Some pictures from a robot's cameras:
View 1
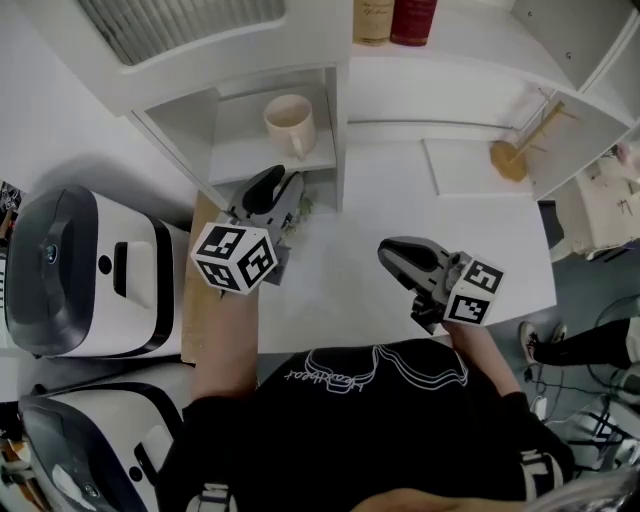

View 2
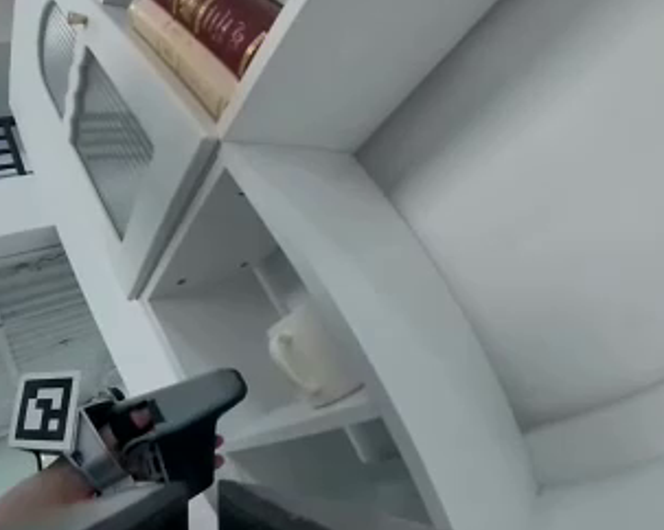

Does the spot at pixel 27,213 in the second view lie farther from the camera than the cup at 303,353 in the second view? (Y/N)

Y

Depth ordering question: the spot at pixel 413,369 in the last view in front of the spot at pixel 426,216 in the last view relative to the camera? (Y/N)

Y

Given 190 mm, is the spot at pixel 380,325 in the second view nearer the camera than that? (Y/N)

N

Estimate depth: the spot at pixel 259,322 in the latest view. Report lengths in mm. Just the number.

533

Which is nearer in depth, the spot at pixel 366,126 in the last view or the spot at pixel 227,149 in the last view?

spot at pixel 227,149 in the last view

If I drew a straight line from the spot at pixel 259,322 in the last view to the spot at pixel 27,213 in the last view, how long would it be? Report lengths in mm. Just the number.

1748

